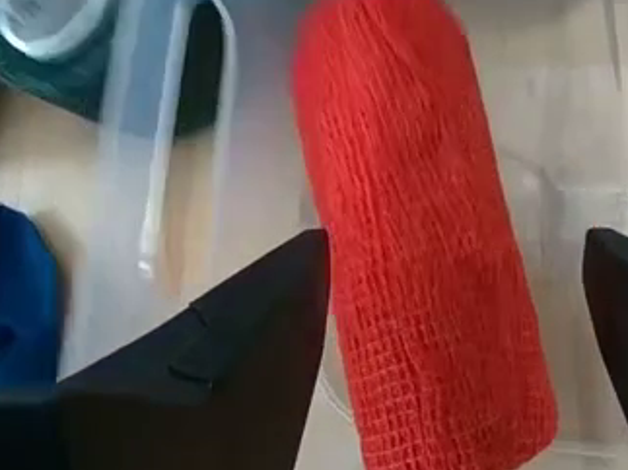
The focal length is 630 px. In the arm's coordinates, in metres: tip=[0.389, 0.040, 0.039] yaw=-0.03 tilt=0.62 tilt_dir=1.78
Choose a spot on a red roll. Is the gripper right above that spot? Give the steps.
Red roll: at (418, 253)
Where the gripper would land: (465, 254)
Gap right in the picture ≈ -0.009 m
Gap up in the picture ≈ 0.001 m
Picture right, in the arm's axes = (cos(yaw), sin(yaw)) = (cos(-0.03), sin(-0.03)) = (1.000, -0.030)
Picture up, in the arm's axes = (-sin(yaw), cos(yaw)) = (0.030, 1.000)
Move = gap right * picture right + gap up * picture up = -0.009 * (1.000, -0.030) + 0.001 * (0.030, 1.000) = (-0.009, 0.001) m
Goal = tip + move = (0.389, 0.040) + (-0.009, 0.001) = (0.380, 0.041) m
Length of the move = sqrt((-0.009)^2 + 0.001^2) = 0.009 m
Lined up (within 0.02 m)? 0.009 < 0.02, so yes
